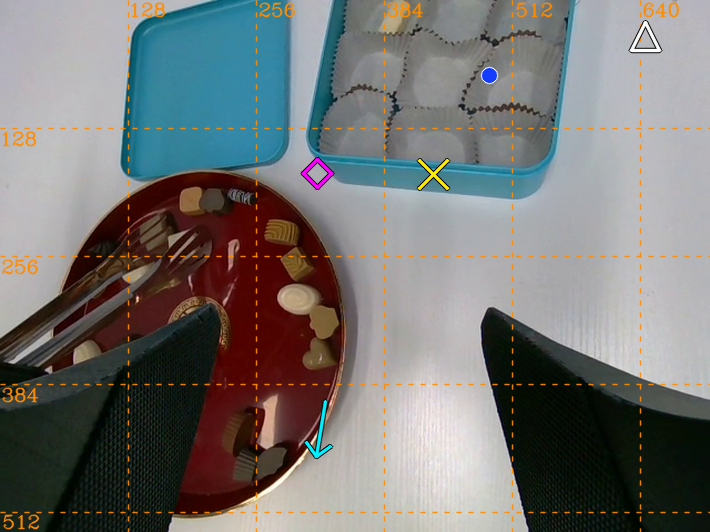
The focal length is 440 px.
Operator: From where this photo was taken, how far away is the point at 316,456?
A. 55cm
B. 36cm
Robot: B
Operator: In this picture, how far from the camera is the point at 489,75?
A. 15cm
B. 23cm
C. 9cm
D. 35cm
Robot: D
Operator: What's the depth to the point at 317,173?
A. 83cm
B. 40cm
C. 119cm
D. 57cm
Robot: B
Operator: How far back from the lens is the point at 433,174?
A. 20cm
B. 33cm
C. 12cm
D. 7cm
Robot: B
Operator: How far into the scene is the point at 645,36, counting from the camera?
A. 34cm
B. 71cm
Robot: A
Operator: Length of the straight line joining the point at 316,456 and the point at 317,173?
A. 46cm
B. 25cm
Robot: B
